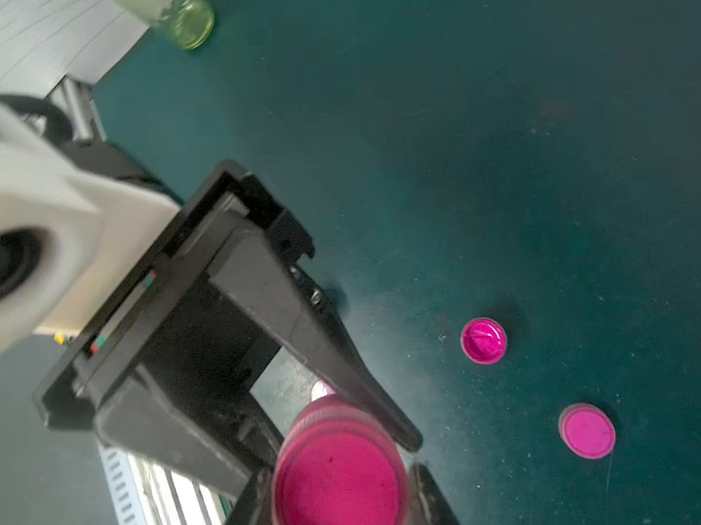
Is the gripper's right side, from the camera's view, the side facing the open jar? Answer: yes
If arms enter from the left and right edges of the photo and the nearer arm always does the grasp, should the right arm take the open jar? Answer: yes
